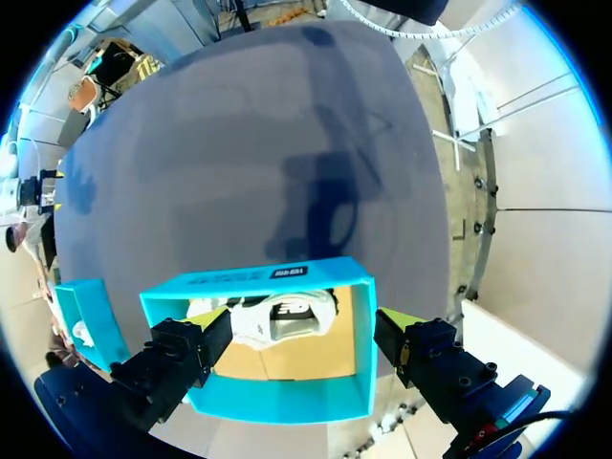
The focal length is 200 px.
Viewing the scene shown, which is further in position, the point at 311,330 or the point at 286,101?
the point at 286,101

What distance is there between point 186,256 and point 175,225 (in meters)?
0.075

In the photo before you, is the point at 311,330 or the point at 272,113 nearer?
the point at 311,330

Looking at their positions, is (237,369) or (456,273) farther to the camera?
(456,273)

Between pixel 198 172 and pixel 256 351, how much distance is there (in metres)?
0.409

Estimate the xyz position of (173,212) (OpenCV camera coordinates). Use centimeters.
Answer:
(-29.1, -4.7, 38.0)

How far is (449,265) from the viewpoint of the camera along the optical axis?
36.9 centimetres

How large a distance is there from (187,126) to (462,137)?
1584 millimetres

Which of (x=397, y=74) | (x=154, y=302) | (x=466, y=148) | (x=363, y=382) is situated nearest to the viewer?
(x=154, y=302)

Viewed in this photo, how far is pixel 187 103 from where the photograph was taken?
1.184 feet

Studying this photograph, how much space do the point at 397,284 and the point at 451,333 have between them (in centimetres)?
34.2

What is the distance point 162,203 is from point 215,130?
8.08 inches

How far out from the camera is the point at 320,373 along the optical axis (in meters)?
0.387

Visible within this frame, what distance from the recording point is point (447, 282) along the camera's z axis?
0.372 metres

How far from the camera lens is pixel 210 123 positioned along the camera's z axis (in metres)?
0.364

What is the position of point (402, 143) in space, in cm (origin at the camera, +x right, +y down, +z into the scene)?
(20.2, -18.6, 35.5)

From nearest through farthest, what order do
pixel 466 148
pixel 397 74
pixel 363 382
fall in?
pixel 363 382, pixel 397 74, pixel 466 148

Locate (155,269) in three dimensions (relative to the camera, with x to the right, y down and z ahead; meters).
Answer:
(-0.364, 0.086, 0.391)

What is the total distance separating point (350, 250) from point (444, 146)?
4.201 feet

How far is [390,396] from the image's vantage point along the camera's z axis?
121.9 cm

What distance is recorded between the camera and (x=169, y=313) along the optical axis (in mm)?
311

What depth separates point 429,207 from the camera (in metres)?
0.362

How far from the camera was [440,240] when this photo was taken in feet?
1.201
